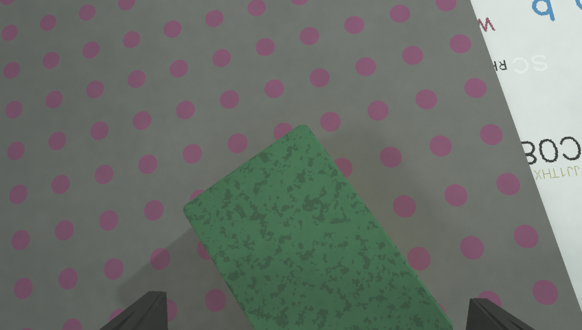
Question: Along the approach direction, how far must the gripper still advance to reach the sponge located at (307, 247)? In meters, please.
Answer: ~0.021 m

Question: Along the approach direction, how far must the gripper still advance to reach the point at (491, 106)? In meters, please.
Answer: ~0.070 m

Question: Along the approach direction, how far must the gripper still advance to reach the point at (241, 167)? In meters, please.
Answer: ~0.033 m

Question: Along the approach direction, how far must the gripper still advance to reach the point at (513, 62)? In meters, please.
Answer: ~0.078 m

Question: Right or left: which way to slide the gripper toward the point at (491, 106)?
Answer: Right

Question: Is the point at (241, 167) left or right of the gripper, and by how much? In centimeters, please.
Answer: Left by 2.7 cm

